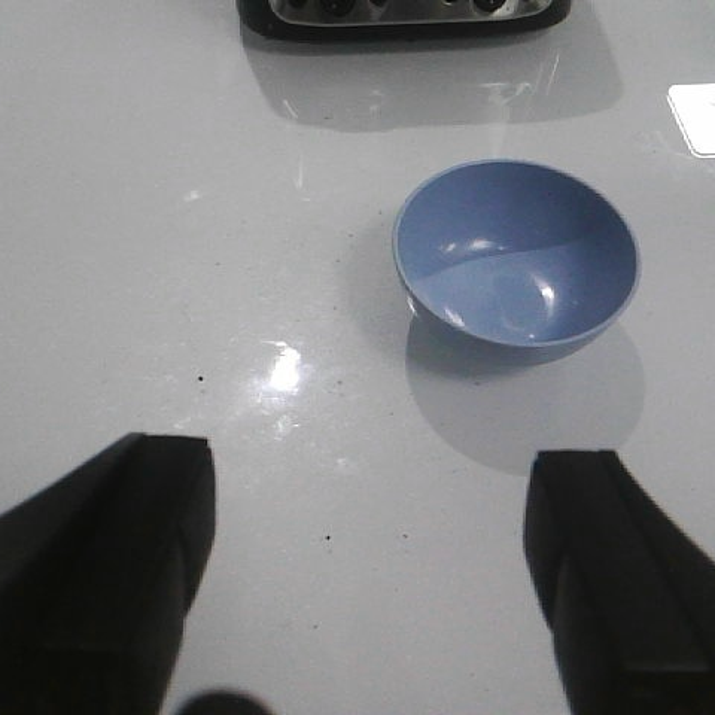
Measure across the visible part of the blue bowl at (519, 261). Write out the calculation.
Real size ≈ 13.3 cm
Edges: (395, 224), (633, 291)
Size in pixels = √((633 - 395)² + (291 - 224)²) = 247 px
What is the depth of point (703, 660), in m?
0.07
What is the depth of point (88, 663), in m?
0.07
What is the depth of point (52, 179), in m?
0.49
